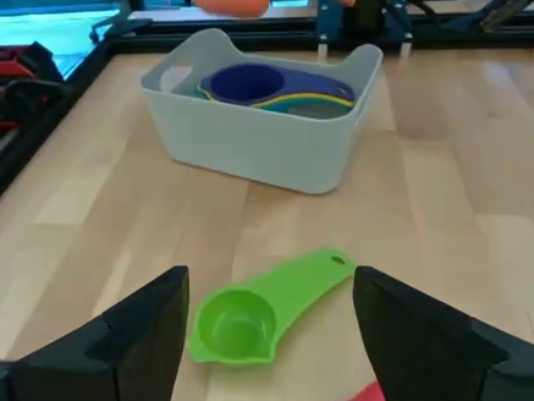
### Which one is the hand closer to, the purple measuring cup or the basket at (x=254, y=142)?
basket

